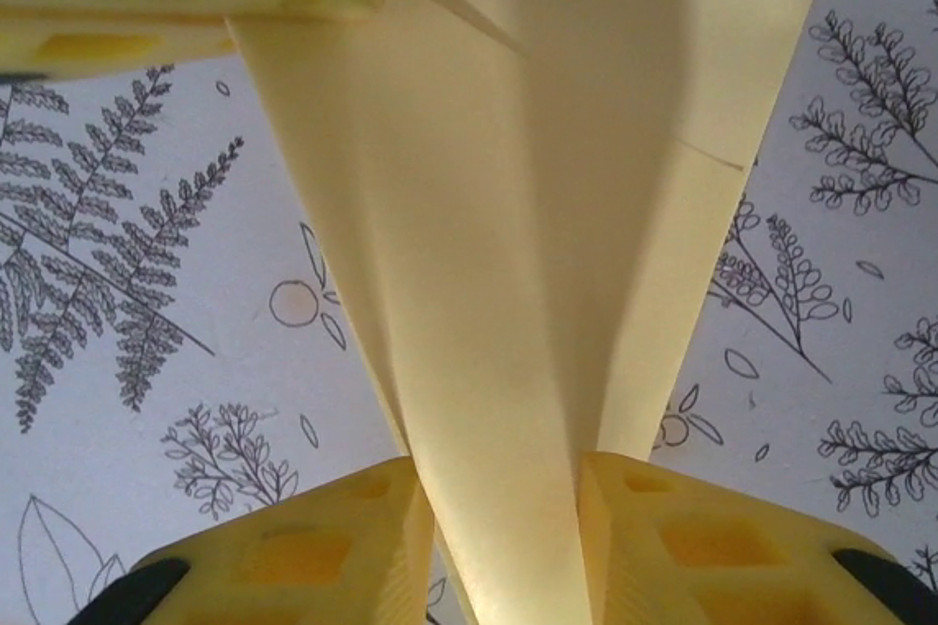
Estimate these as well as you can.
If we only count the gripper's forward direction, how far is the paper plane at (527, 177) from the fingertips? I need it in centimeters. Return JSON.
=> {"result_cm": 3.2}
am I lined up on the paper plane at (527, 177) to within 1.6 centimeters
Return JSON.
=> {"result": false}
